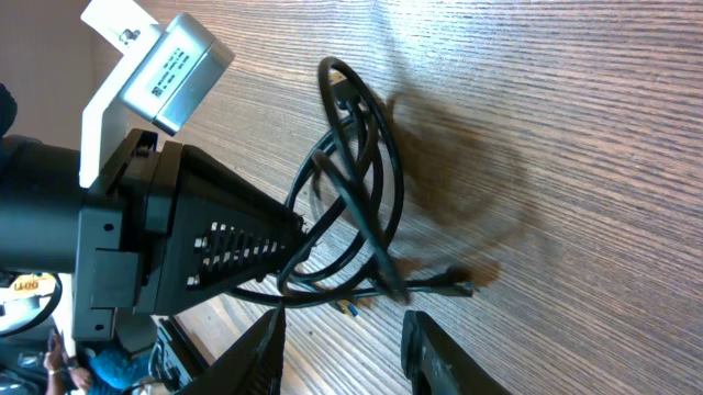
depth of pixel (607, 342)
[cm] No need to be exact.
~15cm
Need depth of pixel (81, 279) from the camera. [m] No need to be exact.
~0.13m
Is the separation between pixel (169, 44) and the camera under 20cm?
yes
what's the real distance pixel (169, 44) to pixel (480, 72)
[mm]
~142mm
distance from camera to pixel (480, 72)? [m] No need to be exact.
~0.18m
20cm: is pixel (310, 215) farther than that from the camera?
yes
